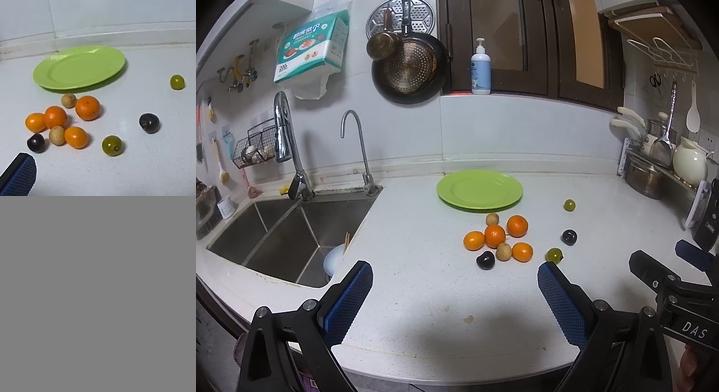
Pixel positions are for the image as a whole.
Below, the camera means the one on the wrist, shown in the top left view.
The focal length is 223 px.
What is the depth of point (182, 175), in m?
0.256
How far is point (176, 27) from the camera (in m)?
0.608
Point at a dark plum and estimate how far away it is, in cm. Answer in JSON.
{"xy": [35, 142], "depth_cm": 29.6}
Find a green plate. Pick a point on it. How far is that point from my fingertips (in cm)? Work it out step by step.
Where the fingertips would meet: at (129, 149), depth ≈ 12.9 cm
Green plate: at (79, 68), depth ≈ 52.3 cm
Ahead = object depth − fingertip depth = 52.3 − 12.9 = 39.4 cm
Right of the fingertips ≈ -11.5 cm
Down from the fingertips ≈ -8.5 cm
Total distance = √(ahead² + right² + down²) = √(39.4² + (-11.5)² + (-8.5)²) = 41.9 cm
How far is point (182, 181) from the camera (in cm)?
24.8
